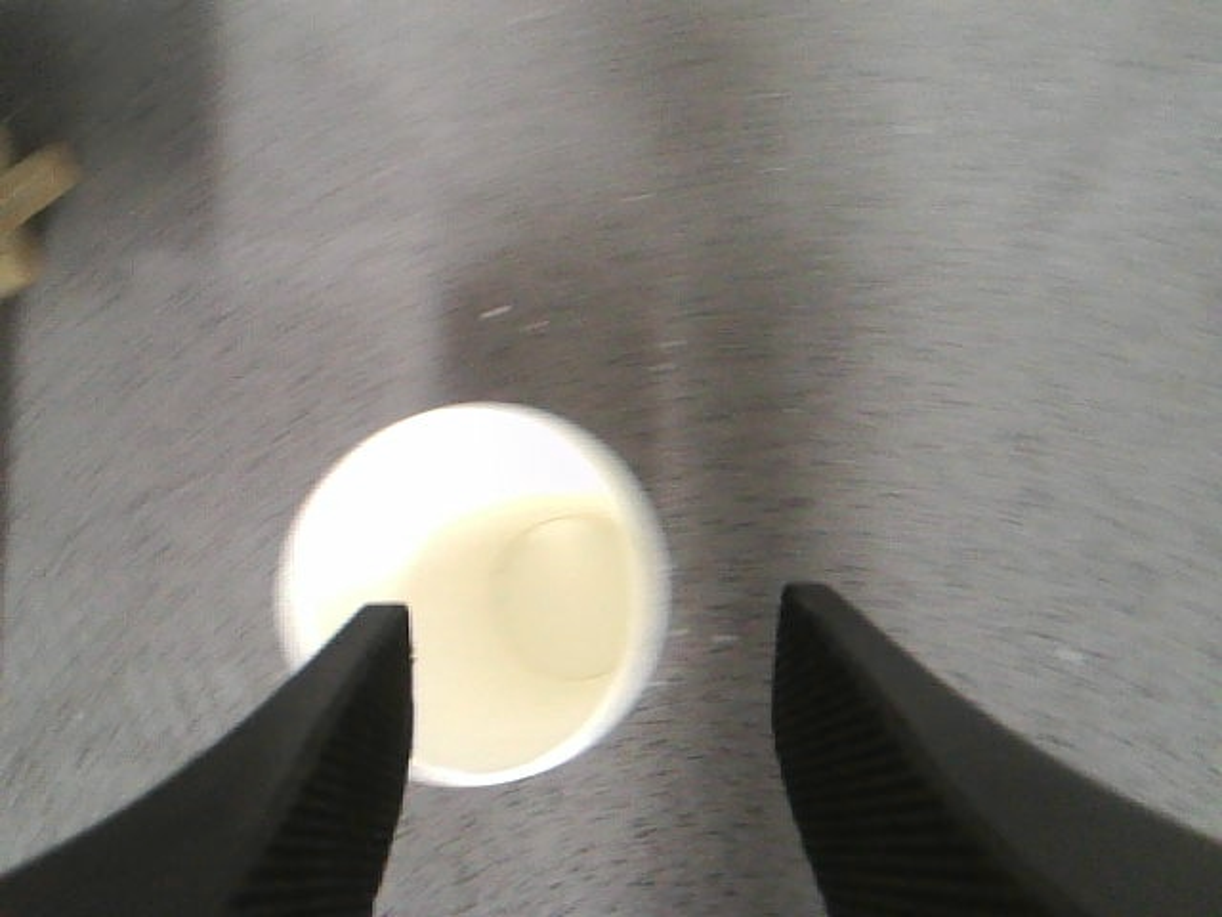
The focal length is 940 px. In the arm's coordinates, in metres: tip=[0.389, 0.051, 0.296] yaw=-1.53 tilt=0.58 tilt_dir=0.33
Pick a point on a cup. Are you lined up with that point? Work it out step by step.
Cup: at (489, 516)
Spot straight below the gripper: (693, 611)
Error right in the image ≈ -0.066 m
Error up in the image ≈ 0.032 m
Image right, in the arm's axes = (cos(yaw), sin(yaw)) = (cos(-1.53), sin(-1.53)) = (0.041, -0.999)
Image up, in the arm's axes = (-sin(yaw), cos(yaw)) = (0.999, 0.041)
Move = error right * image right + error up * image up = -0.066 * (0.041, -0.999) + 0.032 * (0.999, 0.041) = (0.029, 0.067) m
Goal = tip + move = (0.389, 0.051) + (0.029, 0.067) = (0.418, 0.118) m
Length of the move = sqrt(0.029^2 + 0.067^2) = 0.073 m
Lined up (within 0.02 m)? 0.073 >= 0.02, so no
